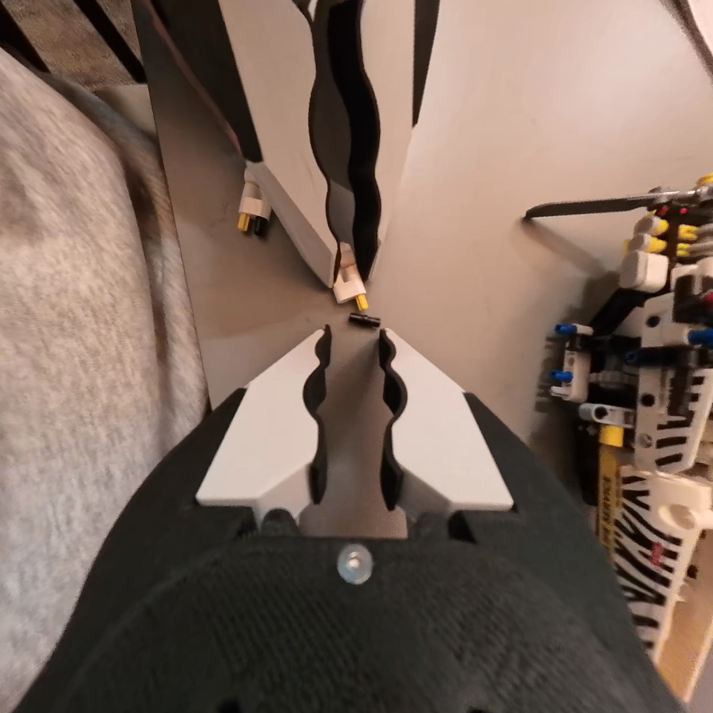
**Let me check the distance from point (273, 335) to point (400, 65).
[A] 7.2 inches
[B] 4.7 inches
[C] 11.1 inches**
B

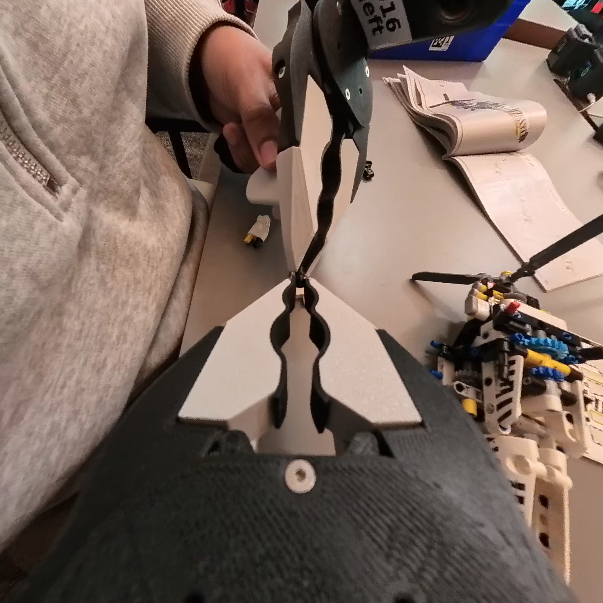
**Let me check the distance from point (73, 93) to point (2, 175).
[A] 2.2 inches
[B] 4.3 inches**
A

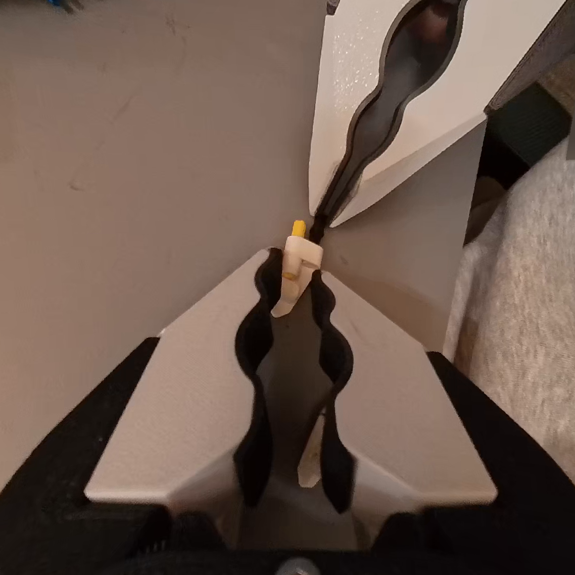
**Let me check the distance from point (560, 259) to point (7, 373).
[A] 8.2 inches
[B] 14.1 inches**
A

